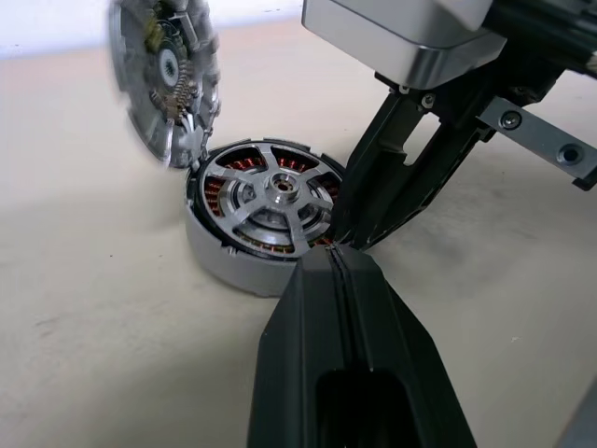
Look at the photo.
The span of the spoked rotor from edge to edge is 67 mm.
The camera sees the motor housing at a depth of 159 mm.
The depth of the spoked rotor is 171 mm.
